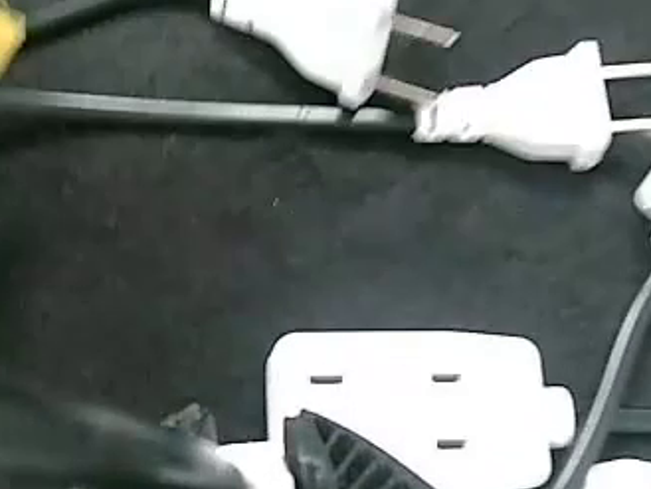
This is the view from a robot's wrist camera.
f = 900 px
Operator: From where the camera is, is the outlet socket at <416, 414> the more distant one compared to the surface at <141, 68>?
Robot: no
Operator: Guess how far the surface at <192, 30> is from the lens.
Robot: about 0.201 metres
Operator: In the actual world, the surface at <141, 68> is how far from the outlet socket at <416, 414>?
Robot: about 0.096 metres
